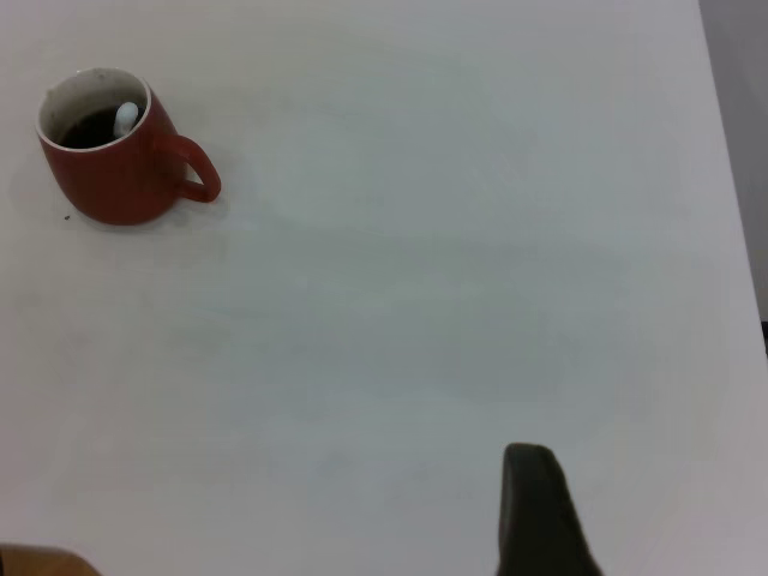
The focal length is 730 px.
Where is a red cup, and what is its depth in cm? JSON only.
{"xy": [126, 180], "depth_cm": 52.4}
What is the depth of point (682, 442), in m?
0.481
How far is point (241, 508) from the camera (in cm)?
46.5
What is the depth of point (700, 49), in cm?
65.8
